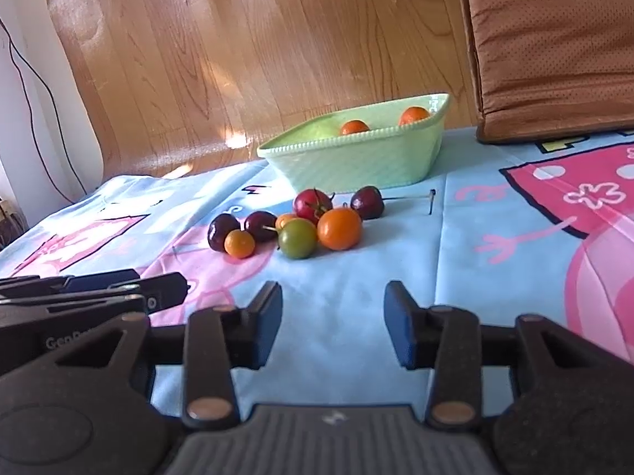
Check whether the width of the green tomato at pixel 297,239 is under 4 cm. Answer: Yep
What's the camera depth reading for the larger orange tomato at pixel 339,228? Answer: 26.4 cm
